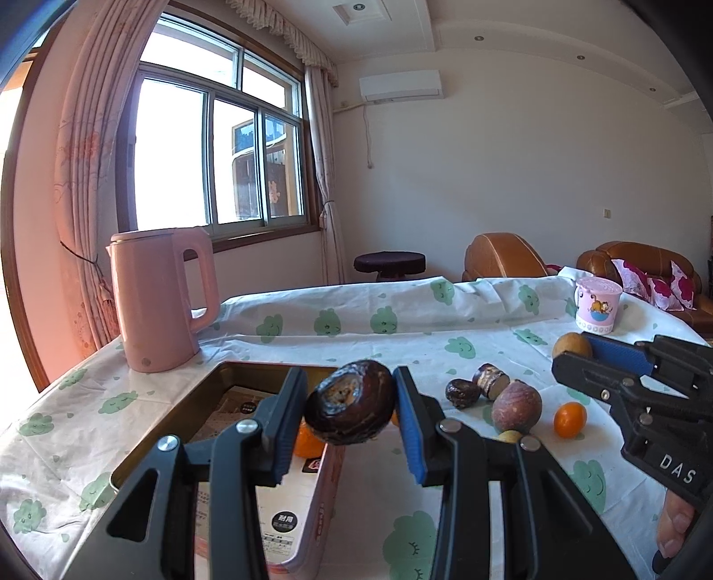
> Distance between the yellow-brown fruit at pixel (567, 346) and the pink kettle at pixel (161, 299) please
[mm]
463 mm.
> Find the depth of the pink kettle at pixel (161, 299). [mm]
338 mm.
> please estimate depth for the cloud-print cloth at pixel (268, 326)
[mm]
446 mm.
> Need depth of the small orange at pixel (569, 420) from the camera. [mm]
167 mm.
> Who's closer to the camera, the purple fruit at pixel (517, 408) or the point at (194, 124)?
The purple fruit at pixel (517, 408).
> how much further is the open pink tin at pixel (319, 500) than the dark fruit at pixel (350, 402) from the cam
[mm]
29 mm.
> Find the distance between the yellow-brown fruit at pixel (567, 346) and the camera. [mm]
117 mm.
